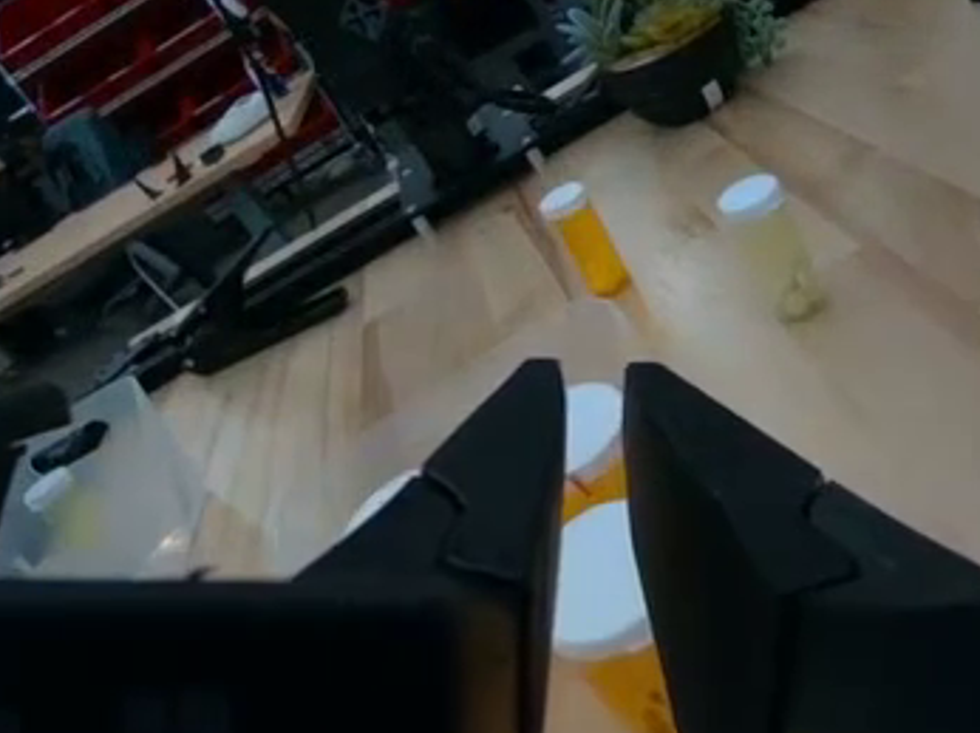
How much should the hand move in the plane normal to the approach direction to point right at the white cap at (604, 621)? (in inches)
Right: 0.3in and down: 3.9in
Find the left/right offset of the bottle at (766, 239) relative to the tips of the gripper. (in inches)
Right: 3.5in
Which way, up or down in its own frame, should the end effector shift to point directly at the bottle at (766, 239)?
Down
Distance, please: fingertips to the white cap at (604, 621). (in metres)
0.126m
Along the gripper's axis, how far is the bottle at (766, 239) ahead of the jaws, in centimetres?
26.8cm
